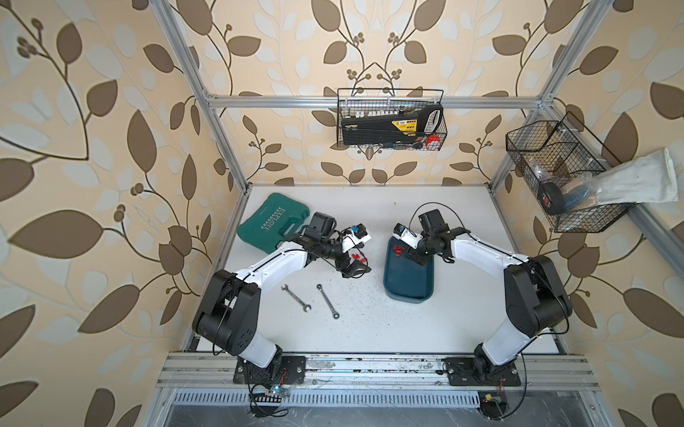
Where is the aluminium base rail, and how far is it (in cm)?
(323, 374), 75.5 cm
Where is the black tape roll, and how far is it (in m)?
(551, 198), 0.679 m
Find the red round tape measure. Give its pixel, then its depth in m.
(433, 141), 0.877 m
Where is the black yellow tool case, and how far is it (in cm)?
(407, 127), 84.9 cm
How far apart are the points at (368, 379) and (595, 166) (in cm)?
85.3
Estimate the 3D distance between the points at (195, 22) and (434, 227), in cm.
92.9
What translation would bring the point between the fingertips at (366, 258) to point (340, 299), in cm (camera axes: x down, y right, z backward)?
14.9, -8.3, -6.3
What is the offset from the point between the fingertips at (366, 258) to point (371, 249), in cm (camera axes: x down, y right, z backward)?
0.0, 3.2, -19.1
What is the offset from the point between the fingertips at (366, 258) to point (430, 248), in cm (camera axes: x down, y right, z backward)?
-3.8, 19.1, 4.9
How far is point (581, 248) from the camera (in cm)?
79.4
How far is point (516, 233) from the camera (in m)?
1.11
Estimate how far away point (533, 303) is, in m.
0.47
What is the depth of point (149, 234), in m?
0.71
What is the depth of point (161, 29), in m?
0.76
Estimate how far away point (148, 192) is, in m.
0.70
